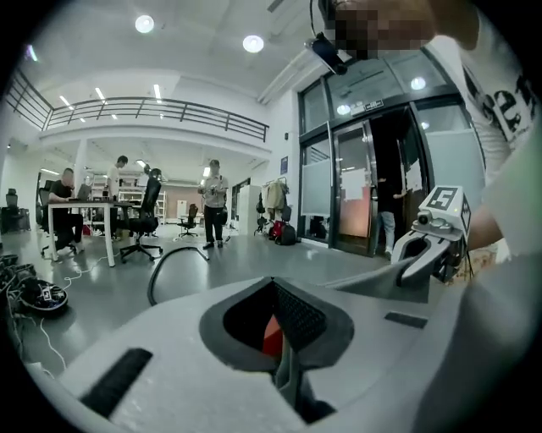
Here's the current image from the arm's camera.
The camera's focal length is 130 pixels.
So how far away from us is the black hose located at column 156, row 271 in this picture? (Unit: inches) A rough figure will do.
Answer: The black hose located at column 156, row 271 sits about 40 inches away.
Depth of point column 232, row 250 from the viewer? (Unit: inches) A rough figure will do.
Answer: I'd say 85 inches.
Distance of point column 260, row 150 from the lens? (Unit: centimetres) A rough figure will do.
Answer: It's 372 centimetres away.
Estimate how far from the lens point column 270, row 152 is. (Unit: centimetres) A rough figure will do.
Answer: Approximately 390 centimetres.
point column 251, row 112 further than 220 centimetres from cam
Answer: Yes.
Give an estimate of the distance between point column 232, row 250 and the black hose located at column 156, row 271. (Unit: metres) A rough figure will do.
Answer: Straight line: 1.25 metres.
